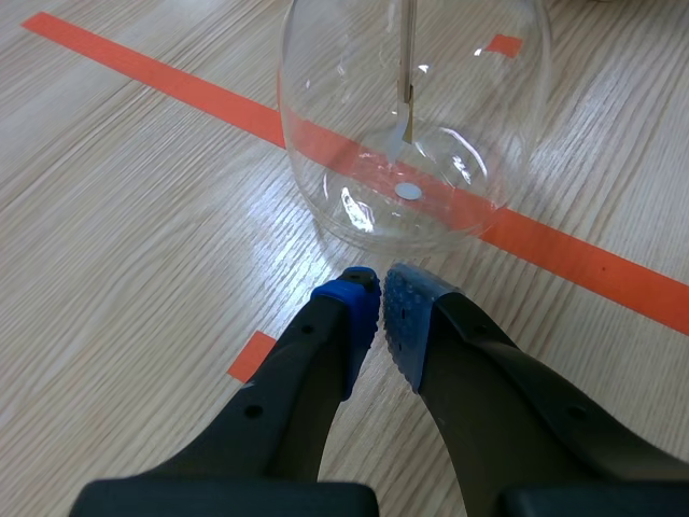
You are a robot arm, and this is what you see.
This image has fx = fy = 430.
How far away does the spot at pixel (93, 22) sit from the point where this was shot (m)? 0.298
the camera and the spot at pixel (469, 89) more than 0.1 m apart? Yes.
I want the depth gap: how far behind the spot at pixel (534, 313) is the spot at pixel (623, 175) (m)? 0.025
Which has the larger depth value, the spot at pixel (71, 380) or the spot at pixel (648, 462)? spot at pixel (71, 380)
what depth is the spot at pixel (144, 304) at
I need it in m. 0.180
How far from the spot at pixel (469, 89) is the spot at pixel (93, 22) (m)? 0.270
